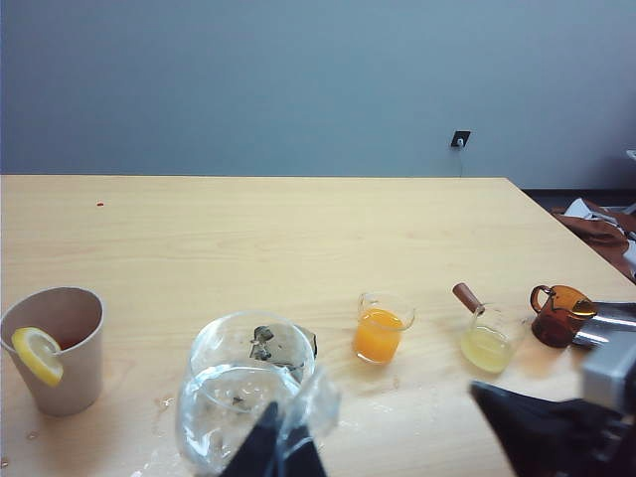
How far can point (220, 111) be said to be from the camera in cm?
177.3

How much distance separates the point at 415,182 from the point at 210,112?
3.722ft

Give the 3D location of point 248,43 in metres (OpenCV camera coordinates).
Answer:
(-0.283, -0.718, 1.654)

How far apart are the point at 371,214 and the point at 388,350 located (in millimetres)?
320

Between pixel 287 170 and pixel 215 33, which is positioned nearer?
pixel 215 33

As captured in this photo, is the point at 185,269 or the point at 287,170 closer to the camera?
the point at 185,269

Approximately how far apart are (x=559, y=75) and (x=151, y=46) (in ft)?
6.323

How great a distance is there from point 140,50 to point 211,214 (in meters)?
1.141

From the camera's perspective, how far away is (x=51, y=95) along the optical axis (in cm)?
152.1

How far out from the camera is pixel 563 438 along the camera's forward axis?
304mm

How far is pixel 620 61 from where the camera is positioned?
2346 mm

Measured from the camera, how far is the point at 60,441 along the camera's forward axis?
1.232 feet

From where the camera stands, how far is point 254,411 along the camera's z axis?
23.4 cm

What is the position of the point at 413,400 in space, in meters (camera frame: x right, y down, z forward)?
(0.092, 0.170, 0.476)

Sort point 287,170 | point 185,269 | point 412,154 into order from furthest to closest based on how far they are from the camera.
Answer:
point 412,154, point 287,170, point 185,269

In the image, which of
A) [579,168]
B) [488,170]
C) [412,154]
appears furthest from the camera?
[579,168]

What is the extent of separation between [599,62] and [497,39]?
682 mm

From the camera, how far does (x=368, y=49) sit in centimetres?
184.2

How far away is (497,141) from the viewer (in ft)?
7.979

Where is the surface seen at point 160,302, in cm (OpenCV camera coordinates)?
(-19.1, 7.2, 52.0)

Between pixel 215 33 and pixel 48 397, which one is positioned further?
pixel 215 33

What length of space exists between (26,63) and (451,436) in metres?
1.644

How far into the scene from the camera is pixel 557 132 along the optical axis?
253.8cm
